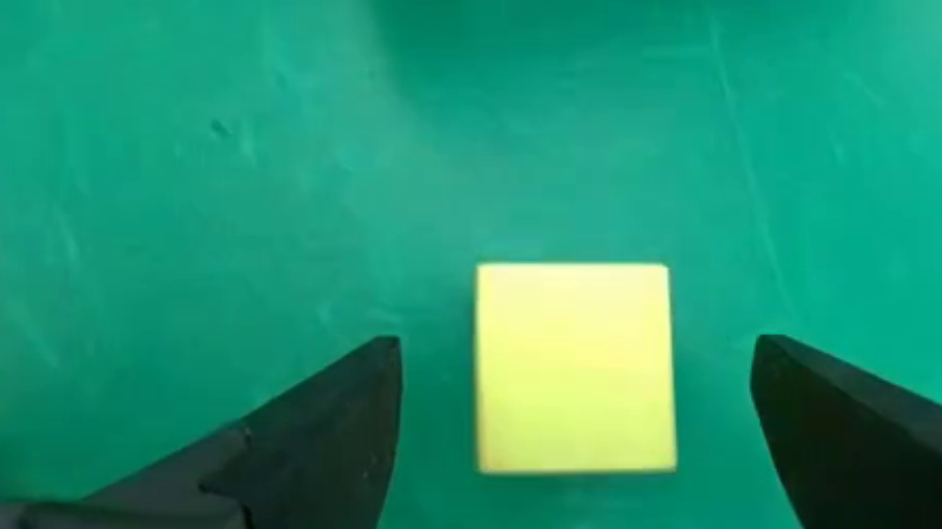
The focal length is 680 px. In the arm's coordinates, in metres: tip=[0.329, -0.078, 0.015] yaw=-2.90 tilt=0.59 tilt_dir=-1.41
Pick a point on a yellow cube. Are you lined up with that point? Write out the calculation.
Yellow cube: pixel (574, 366)
Going straight down, the gripper lands at: (579, 363)
Error right in the picture ≈ 0.000 m
Error up in the picture ≈ 0.000 m
Picture right, in the arm's axes = (cos(yaw), sin(yaw)) = (cos(-2.90), sin(-2.90)) = (-0.971, -0.239)
Picture up, in the arm's axes = (-sin(yaw), cos(yaw)) = (0.239, -0.971)
Move = error right * picture right + error up * picture up = 0.000 * (-0.971, -0.239) + 0.000 * (0.239, -0.971) = (0.000, 0.000) m
Goal = tip + move = (0.329, -0.078) + (0.000, 0.000) = (0.329, -0.078) m
Distance to move = sqrt(0.000^2 + 0.000^2) = 0.000 m
Lined up (within 0.02 m)? 0.000 < 0.02, so yes
